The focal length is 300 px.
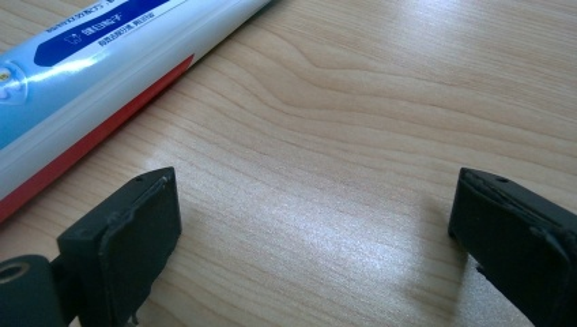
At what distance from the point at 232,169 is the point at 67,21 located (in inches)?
3.05

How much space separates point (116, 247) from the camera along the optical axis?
0.058 m

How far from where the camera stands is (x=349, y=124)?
11.9cm

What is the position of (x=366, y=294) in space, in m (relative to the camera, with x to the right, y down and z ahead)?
(0.024, 0.041, 0.091)

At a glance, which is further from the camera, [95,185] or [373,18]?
[373,18]

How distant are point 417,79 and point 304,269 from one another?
9.4 centimetres

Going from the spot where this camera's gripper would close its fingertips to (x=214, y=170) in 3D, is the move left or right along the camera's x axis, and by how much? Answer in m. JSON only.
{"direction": "left", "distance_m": 0.036}

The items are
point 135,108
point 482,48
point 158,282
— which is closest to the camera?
point 158,282

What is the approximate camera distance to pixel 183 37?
0.116 meters

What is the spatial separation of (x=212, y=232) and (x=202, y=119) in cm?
4.7

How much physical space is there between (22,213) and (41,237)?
0.043 feet

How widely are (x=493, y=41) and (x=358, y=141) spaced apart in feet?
0.292

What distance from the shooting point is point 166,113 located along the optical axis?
12.2 cm

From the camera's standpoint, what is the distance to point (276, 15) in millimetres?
148

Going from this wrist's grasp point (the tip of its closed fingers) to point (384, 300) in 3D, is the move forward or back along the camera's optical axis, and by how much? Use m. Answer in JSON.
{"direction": "back", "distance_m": 0.022}

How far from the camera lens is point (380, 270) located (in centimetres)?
9.4

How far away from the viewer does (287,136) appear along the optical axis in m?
0.116

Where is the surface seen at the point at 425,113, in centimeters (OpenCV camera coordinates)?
(5.6, -2.0, 12.1)

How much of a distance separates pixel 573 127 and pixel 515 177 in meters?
0.037

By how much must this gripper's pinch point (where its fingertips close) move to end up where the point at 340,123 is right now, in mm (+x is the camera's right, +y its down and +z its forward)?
(12, -23, 7)

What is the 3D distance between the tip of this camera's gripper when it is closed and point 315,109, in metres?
0.030

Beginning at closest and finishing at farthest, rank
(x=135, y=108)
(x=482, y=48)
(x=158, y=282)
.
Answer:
(x=158, y=282) < (x=135, y=108) < (x=482, y=48)

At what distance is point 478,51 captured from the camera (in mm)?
137

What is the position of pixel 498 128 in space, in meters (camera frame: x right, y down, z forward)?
(0.084, -0.014, 0.117)

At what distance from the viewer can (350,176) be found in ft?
0.356

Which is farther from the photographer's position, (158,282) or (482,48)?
(482,48)
